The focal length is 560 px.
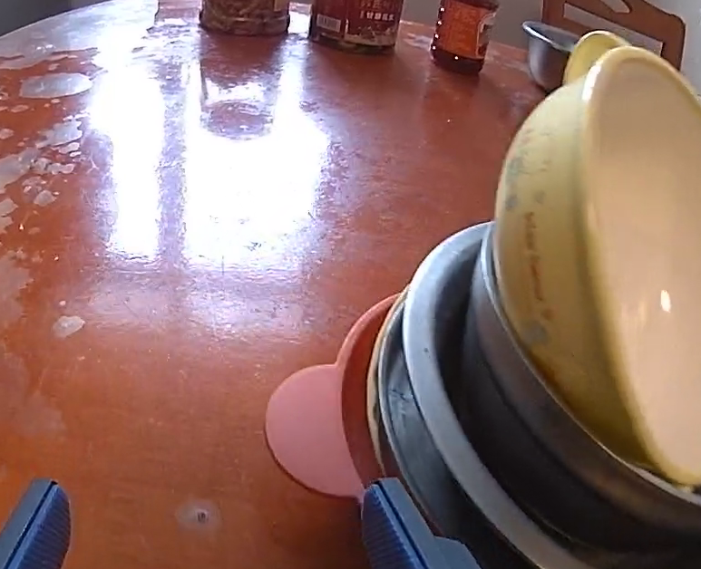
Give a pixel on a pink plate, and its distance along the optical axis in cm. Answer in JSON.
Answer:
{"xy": [308, 427], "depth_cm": 16.5}

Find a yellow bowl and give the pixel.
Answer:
[626, 264]

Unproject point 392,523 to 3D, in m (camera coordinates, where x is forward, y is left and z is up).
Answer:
(0.100, -0.010, -0.045)

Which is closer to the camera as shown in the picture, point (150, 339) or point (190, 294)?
point (150, 339)

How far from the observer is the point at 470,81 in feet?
1.834

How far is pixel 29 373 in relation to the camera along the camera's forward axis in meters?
0.185

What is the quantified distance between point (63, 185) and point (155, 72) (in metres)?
0.190

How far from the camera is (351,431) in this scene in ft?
0.537

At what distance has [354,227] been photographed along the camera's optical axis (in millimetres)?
301

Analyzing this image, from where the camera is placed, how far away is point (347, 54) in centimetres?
54.3

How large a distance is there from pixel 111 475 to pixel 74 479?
1.3 centimetres

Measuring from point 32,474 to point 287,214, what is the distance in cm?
18.8

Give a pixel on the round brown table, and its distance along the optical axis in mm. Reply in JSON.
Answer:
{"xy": [82, 273], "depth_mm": 233}

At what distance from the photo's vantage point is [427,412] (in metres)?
0.133

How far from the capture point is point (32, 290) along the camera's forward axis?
0.715ft

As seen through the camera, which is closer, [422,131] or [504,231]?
[504,231]

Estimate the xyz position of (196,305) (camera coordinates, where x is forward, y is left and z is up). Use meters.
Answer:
(0.232, 0.066, -0.009)

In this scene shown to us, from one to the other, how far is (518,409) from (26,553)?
0.108 metres

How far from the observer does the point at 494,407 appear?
0.131 m

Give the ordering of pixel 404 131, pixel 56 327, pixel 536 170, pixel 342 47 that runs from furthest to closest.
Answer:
pixel 342 47, pixel 404 131, pixel 56 327, pixel 536 170
